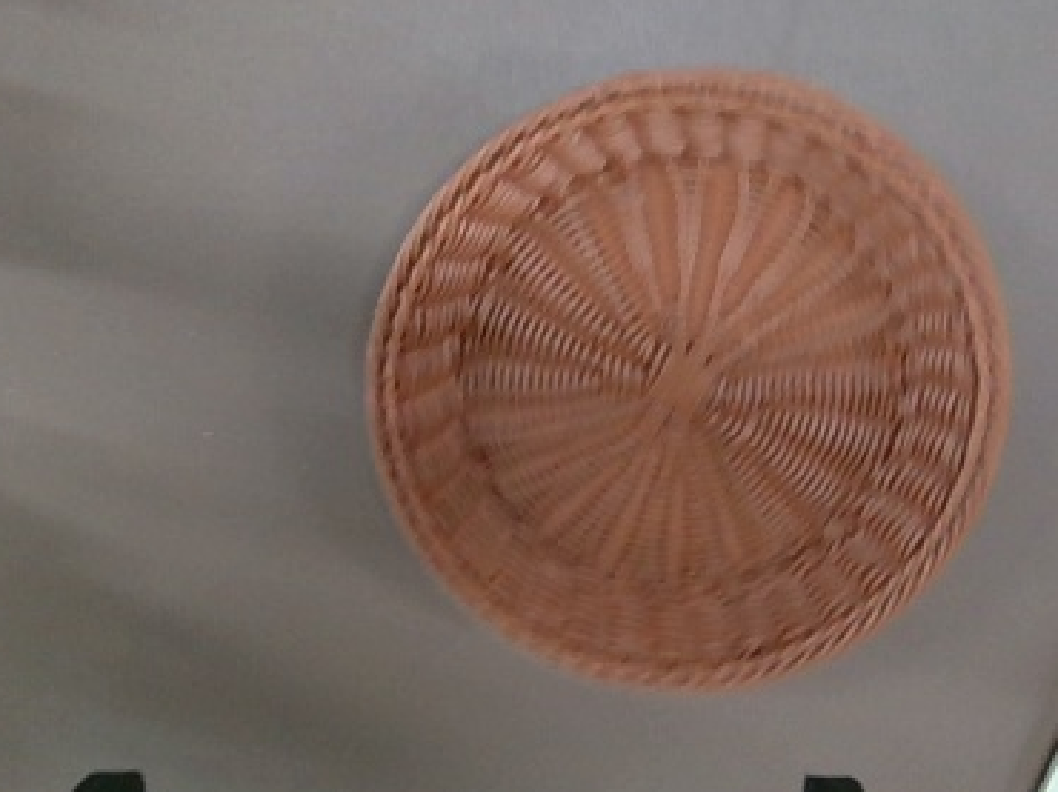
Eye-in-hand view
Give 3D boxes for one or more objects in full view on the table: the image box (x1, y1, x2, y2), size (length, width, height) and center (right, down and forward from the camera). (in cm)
- round wicker basket: [369, 71, 1009, 689]; [28.3, 28.1, 6.2]; [7.4, -0.3, 53.2] cm

